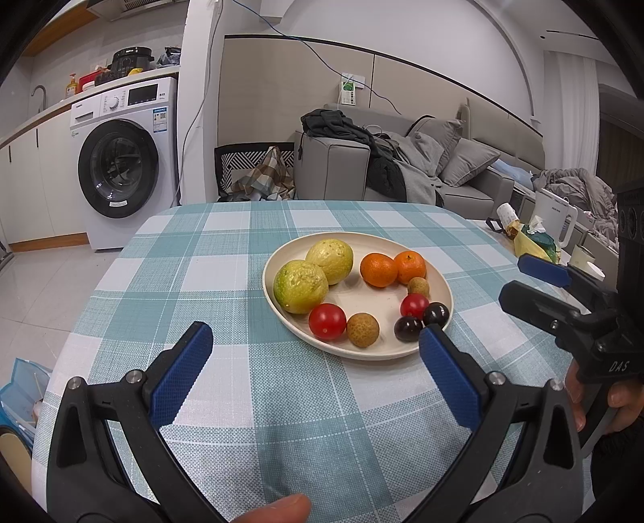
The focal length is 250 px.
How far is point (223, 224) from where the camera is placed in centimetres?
38.3

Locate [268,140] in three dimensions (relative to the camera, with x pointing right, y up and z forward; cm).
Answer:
(-29.0, 72.1, 146.0)

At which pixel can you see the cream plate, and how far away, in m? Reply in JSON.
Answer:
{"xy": [437, 278], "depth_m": 0.257}

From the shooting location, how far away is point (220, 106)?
1268mm

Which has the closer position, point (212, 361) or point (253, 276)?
point (212, 361)

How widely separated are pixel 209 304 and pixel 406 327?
0.605 ft

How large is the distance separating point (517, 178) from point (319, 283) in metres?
2.063

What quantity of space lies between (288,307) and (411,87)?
1.886m

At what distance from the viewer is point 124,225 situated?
955mm

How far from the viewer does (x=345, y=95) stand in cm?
135.0

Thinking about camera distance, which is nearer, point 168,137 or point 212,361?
point 212,361

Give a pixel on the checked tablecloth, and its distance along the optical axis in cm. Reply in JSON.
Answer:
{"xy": [209, 282], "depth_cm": 25.5}

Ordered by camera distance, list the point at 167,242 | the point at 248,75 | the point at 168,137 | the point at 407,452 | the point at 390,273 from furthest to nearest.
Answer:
the point at 248,75 → the point at 168,137 → the point at 167,242 → the point at 390,273 → the point at 407,452

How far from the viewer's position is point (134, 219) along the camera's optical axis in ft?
3.135

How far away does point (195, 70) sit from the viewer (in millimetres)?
744

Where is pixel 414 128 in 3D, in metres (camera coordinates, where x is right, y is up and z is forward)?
(0.657, 0.805, 1.375)

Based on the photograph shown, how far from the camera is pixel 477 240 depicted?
1.372 ft

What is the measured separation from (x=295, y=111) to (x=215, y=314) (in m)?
1.515

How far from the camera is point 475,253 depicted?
37.1 centimetres
